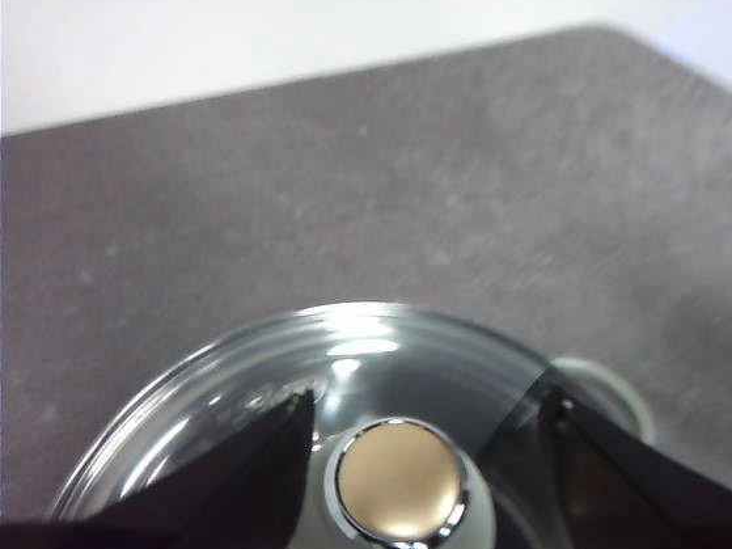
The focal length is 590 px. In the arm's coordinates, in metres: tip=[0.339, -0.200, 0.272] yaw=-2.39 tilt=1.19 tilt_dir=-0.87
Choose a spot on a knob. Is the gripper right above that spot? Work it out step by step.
Knob: at (400, 486)
Going straight down, the gripper lands at: (403, 539)
Offset right in the image ≈ -0.001 m
Offset up in the image ≈ 0.015 m
Image right, in the arm's axes = (cos(yaw), sin(yaw)) = (cos(-2.39), sin(-2.39)) = (-0.731, -0.683)
Image up, in the arm's axes = (-sin(yaw), cos(yaw)) = (0.683, -0.731)
Move = offset right * image right + offset up * image up = -0.001 * (-0.731, -0.683) + 0.015 * (0.683, -0.731) = (0.011, -0.010) m
New position = tip + move = (0.339, -0.200) + (0.011, -0.010) = (0.350, -0.210) m
Distance to move = sqrt(0.011^2 + (-0.010)^2) = 0.015 m
Lined up (within 0.02 m)? 0.015 < 0.02, so yes
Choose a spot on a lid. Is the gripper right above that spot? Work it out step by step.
Lid: at (237, 391)
Going straight down, the gripper lands at: (403, 539)
Offset right in the image ≈ -0.074 m
Offset up in the image ≈ 0.089 m
Image right, in the arm's axes = (cos(yaw), sin(yaw)) = (cos(-2.39), sin(-2.39)) = (-0.731, -0.683)
Image up, in the arm's axes = (-sin(yaw), cos(yaw)) = (0.683, -0.731)
Move = offset right * image right + offset up * image up = -0.074 * (-0.731, -0.683) + 0.089 * (0.683, -0.731) = (0.115, -0.015) m
New position = tip + move = (0.339, -0.200) + (0.115, -0.015) = (0.454, -0.215) m
Distance to move = sqrt(0.115^2 + (-0.015)^2) = 0.116 m
Lined up (within 0.02 m)? 0.116 >= 0.02, so no
